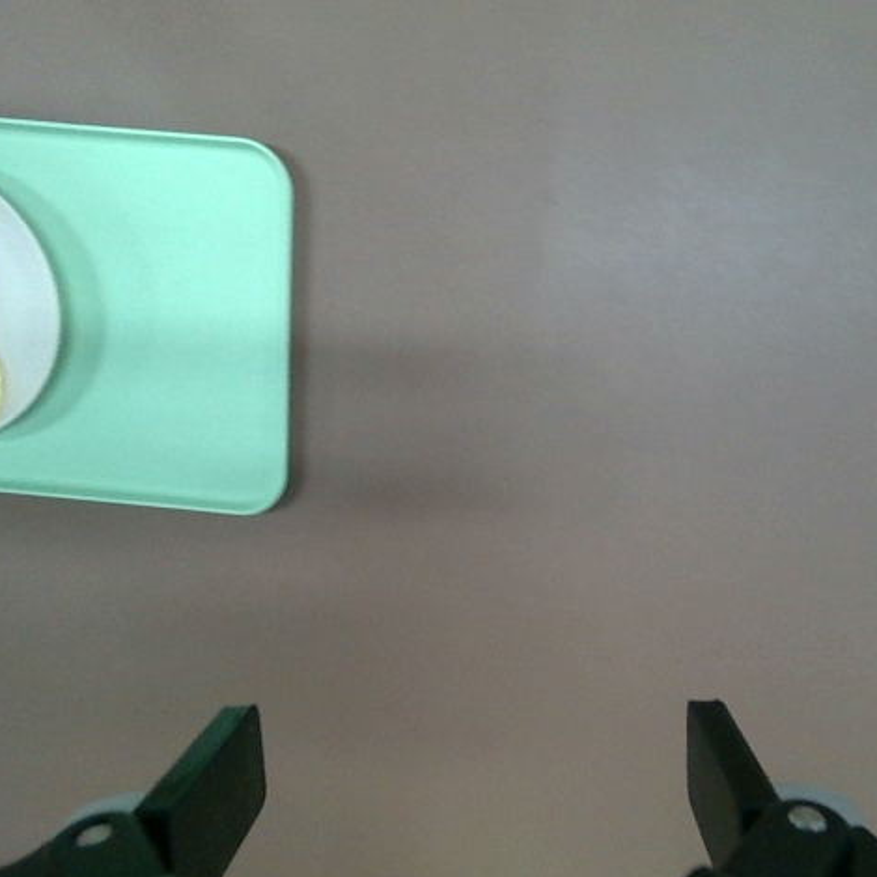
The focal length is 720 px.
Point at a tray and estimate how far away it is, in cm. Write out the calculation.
Pixel: (165, 318)
Edge pixels: (101, 499), (107, 129)
Apparent span = √((107 - 101)² + (499 - 129)²) = 370 px
Physical span ≈ 26.5 cm
Depth = focal length · physical span / apparent span = 720 · 26.5 / 370 = 51.6 cm
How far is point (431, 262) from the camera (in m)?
0.502
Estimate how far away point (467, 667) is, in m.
0.568
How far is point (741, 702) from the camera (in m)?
0.565
